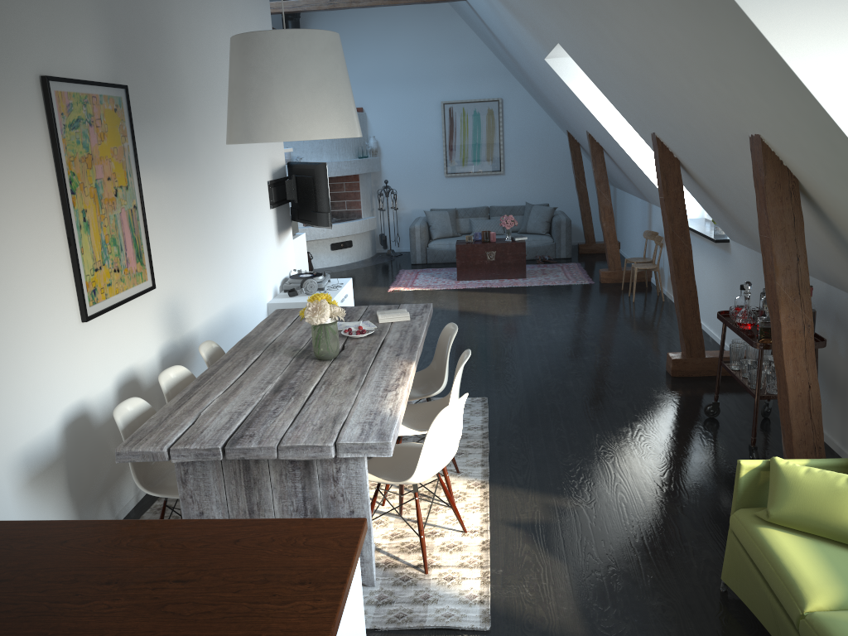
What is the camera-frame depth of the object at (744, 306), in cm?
437.6
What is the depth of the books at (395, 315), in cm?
484.8
